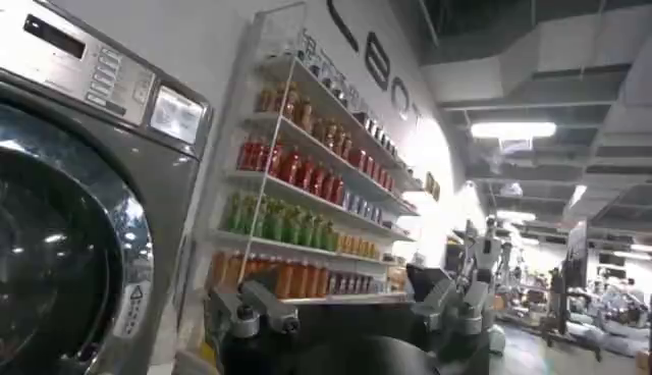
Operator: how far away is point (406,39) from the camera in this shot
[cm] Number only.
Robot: 421
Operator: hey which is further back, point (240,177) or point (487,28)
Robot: point (487,28)
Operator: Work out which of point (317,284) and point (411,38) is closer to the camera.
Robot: point (317,284)
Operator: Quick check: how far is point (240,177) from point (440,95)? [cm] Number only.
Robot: 440
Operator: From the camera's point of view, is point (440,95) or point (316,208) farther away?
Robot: point (440,95)
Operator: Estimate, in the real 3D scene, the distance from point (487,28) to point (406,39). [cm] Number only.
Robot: 105
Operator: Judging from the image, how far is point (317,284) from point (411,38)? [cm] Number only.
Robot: 349
